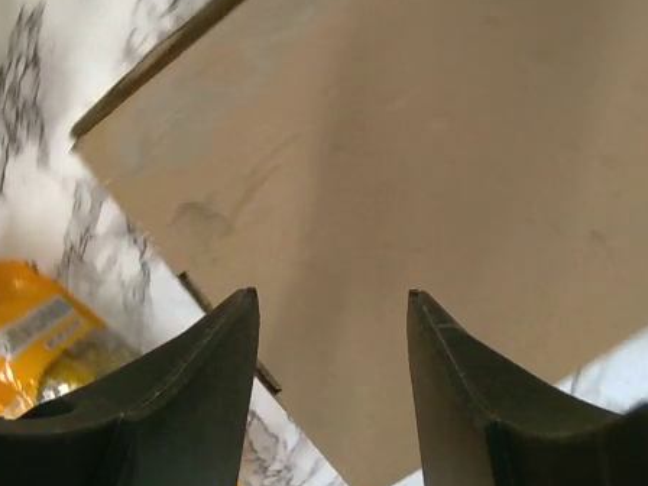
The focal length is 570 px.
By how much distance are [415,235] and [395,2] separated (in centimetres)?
8.0

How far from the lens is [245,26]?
0.19m

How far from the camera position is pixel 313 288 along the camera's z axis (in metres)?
0.21

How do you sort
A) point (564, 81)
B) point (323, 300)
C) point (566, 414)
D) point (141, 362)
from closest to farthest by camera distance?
point (566, 414)
point (141, 362)
point (564, 81)
point (323, 300)

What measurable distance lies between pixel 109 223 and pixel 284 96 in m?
0.13

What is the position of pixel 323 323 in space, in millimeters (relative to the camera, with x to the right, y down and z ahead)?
(0, 30, 216)

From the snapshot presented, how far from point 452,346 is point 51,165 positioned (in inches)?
9.46

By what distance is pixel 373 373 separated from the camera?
0.718ft

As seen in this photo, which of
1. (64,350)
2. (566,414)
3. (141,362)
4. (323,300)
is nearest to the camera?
(566,414)

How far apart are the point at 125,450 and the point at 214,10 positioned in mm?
166

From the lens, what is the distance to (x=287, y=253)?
8.30 inches

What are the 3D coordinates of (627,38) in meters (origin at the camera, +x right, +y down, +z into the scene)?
(0.101, -0.068, 0.181)

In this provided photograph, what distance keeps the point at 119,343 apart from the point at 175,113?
0.449 ft

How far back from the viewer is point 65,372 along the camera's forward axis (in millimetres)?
252

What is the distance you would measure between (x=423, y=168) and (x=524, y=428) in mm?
146

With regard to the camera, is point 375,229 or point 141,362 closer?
point 141,362

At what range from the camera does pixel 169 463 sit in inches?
3.16

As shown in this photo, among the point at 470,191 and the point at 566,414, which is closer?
the point at 566,414

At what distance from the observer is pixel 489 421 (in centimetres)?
6.5

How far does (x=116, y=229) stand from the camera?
0.923ft

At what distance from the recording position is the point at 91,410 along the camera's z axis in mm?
74

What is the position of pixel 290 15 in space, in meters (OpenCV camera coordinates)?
(-0.011, -0.077, 0.190)

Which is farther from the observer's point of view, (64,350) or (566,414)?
(64,350)
